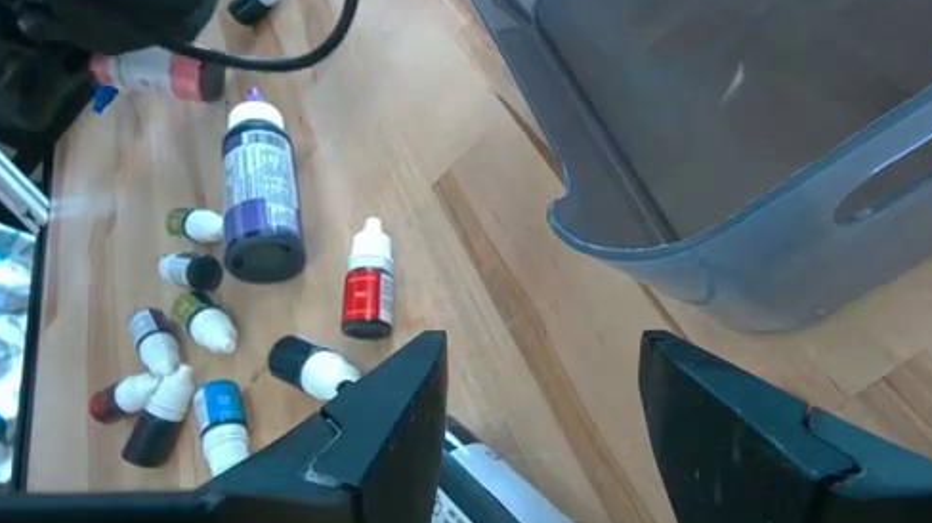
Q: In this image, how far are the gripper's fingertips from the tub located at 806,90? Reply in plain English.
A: 12.5 cm, roughly.
